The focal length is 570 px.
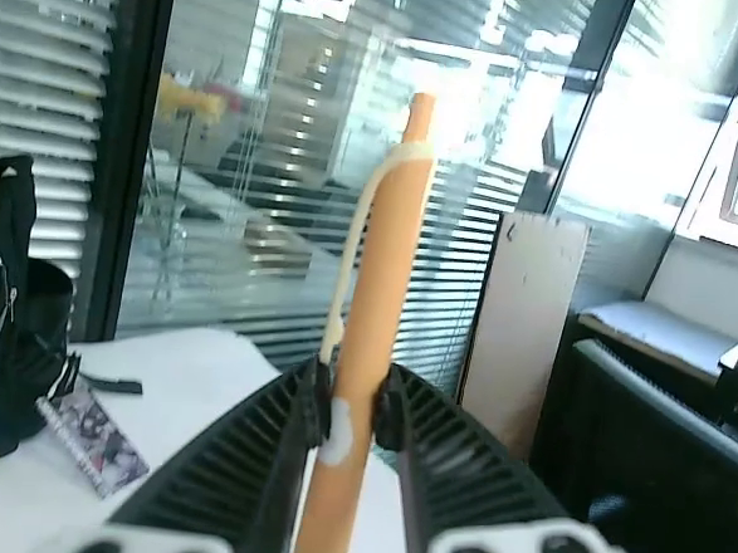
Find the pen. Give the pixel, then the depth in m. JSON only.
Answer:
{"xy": [370, 297], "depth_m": 0.125}

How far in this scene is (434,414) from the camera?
113mm

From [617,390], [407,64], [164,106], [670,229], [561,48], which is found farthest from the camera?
[670,229]

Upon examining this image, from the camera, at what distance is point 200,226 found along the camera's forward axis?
28.52 inches

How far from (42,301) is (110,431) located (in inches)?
4.97

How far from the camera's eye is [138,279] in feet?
2.292

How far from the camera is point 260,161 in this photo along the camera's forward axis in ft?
2.429

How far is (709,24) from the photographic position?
4.383 feet

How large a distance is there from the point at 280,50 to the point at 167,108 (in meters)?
0.156

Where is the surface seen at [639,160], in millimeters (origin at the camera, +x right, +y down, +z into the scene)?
(652, -281, 1369)

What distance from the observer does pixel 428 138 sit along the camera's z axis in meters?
0.122

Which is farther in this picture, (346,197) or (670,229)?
(670,229)

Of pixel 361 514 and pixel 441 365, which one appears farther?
pixel 441 365

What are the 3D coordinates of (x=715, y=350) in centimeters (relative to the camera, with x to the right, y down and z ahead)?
(89.4, 19.0, 145.1)

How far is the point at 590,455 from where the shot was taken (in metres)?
0.591

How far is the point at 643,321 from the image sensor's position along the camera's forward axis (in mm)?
1541

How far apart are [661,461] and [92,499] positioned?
0.481 meters

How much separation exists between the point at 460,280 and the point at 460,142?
0.280m
